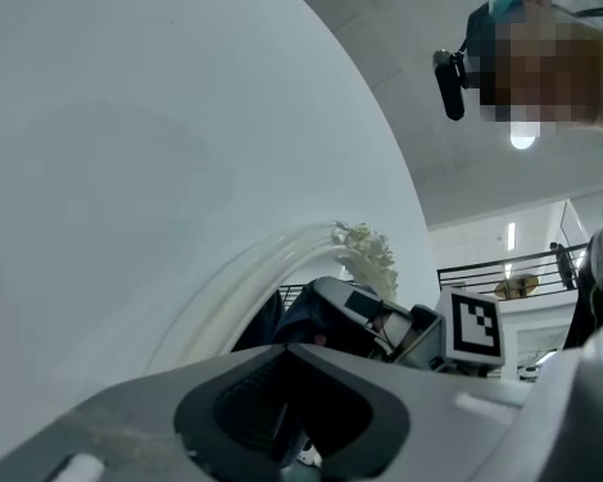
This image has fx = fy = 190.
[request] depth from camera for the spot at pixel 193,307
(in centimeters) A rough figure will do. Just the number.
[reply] 16
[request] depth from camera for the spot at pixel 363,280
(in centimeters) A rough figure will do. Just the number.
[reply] 45
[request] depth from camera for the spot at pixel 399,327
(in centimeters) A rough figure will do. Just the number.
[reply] 16
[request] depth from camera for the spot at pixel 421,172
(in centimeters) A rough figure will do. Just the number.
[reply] 369
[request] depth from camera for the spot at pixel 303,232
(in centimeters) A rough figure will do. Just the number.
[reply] 27
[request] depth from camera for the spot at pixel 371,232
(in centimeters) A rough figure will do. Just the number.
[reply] 38
